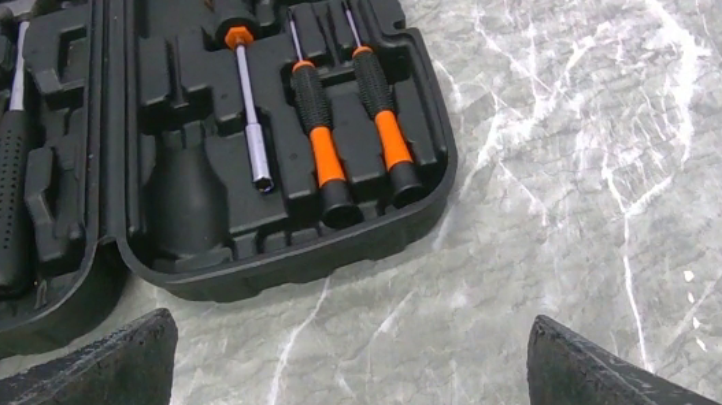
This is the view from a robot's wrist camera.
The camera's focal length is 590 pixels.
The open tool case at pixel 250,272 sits 4 in from the gripper's fingertips.
